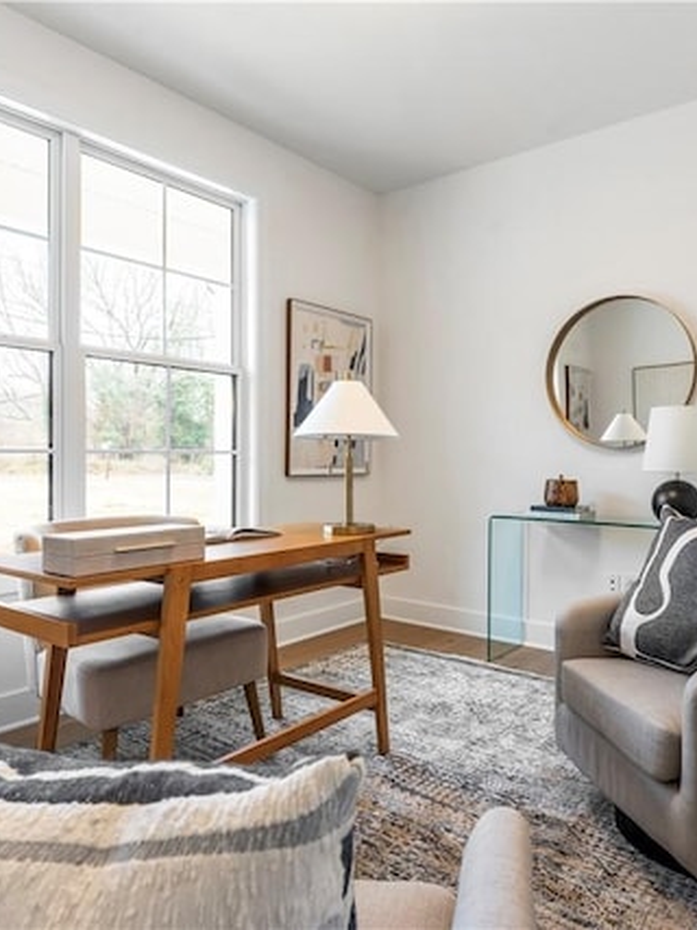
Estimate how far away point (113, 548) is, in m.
1.518
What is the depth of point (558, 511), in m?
3.334
